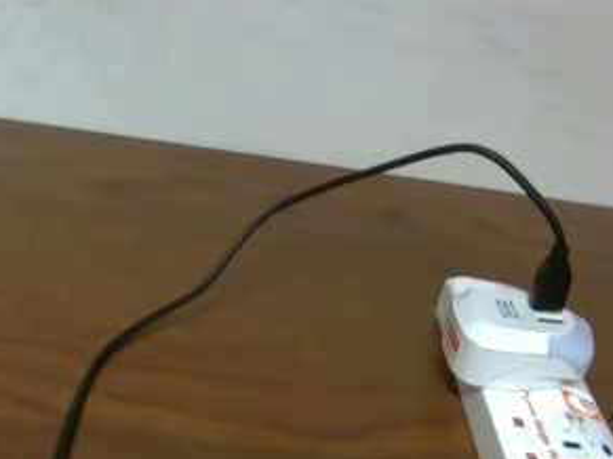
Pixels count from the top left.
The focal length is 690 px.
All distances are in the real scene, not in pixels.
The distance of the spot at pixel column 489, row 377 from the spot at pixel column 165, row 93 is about 38 cm.
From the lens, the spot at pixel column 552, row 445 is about 31 cm away.
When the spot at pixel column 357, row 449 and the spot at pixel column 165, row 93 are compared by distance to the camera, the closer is the spot at pixel column 357, row 449.
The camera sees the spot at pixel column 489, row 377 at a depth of 35 cm.
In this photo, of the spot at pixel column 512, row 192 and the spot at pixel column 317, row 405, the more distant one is the spot at pixel column 512, row 192.
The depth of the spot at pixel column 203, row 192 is 53 cm.
